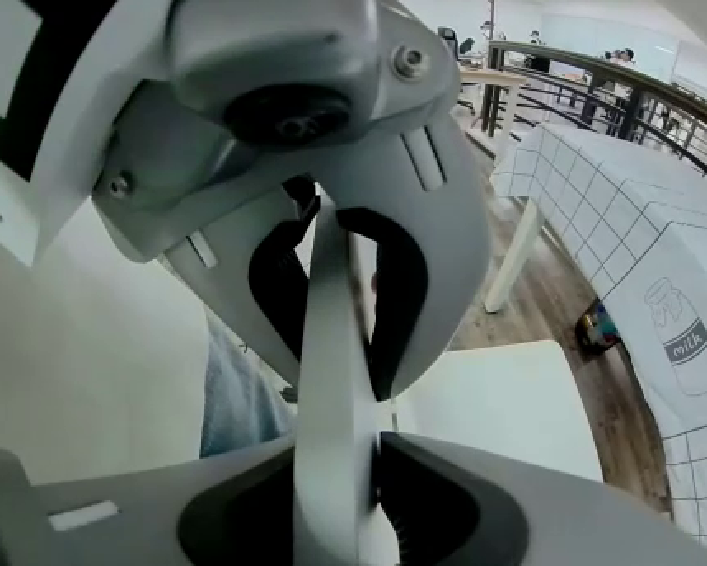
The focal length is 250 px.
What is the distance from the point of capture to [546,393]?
397 millimetres

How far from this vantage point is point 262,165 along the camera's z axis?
0.220ft

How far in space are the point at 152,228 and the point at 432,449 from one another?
11.8cm

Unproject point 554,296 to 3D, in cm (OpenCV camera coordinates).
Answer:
(97.0, 4.5, 101.2)

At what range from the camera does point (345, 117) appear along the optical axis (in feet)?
0.164

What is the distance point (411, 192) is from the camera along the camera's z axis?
72mm

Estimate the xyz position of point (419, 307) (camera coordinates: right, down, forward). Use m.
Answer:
(0.026, 0.009, 0.094)

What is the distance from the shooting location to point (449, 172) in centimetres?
6.8

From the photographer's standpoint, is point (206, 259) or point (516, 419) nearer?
point (206, 259)

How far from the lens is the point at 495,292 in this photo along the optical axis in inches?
37.01

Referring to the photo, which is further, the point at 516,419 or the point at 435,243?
the point at 516,419

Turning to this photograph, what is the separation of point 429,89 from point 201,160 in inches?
2.27

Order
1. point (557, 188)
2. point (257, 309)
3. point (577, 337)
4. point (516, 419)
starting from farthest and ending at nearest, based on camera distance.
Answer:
point (577, 337) → point (557, 188) → point (516, 419) → point (257, 309)

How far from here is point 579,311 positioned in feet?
3.108

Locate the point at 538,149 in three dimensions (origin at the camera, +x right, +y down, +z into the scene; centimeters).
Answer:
(46.2, -34.8, 51.4)

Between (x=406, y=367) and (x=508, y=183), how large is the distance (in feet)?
2.322

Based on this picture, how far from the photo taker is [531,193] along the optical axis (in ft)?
1.910

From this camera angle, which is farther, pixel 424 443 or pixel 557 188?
pixel 557 188

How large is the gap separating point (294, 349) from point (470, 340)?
991 mm

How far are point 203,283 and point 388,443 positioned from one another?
0.092 metres

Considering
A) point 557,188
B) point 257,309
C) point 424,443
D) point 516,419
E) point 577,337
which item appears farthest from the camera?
point 577,337

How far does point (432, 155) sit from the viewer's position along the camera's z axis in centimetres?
6.6

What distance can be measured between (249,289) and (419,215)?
0.068 m
